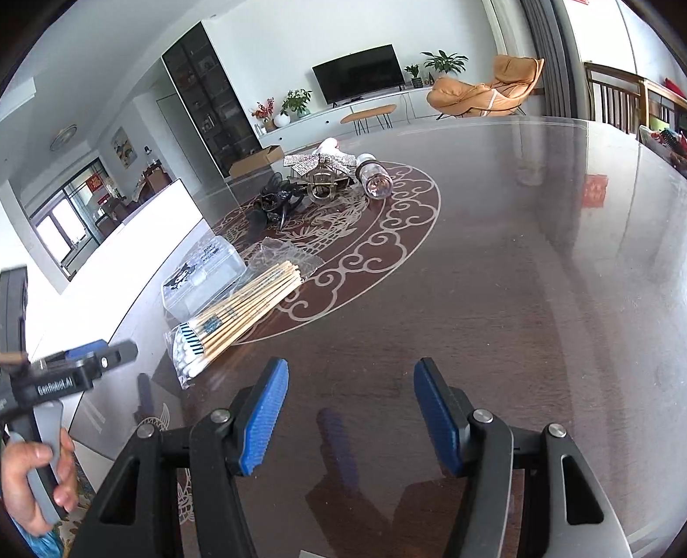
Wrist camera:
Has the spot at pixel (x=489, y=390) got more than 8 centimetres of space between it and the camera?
Yep
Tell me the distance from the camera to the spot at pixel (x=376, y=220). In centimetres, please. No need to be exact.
About 24 centimetres
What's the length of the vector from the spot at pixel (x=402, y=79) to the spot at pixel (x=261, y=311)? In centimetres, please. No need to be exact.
About 299 centimetres
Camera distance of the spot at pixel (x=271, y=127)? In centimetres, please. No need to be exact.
About 281 centimetres
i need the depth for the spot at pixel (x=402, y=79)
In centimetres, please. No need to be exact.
About 218 centimetres
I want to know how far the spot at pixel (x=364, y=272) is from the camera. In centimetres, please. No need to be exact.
About 20 centimetres
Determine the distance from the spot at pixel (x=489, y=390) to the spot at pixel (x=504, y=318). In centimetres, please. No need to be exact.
About 4 centimetres
